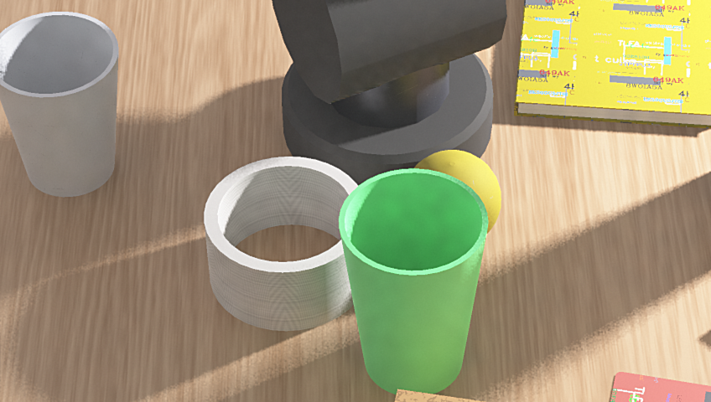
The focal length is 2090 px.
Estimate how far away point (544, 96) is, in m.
1.29
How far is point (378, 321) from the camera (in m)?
1.09
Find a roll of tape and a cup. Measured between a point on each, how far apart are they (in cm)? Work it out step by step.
Roll of tape: at (269, 206), depth ≈ 121.8 cm
Cup: at (68, 121), depth ≈ 119.9 cm
Difference in the image plane ≈ 12.4 cm
Depth difference = 121.8 - 119.9 = 1.9 cm
Total distance = √(difference in the image plane² + depth difference²) = √(12.4² + 1.9²) = 12.5 cm
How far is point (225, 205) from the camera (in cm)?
118.8
